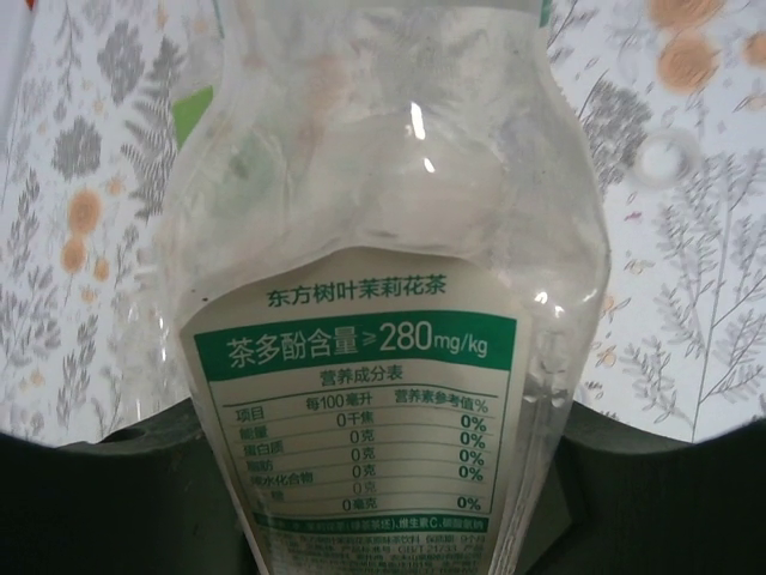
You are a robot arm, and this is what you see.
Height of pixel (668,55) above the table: 0.0 cm
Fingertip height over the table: 16.9 cm
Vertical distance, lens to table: 31.1 cm
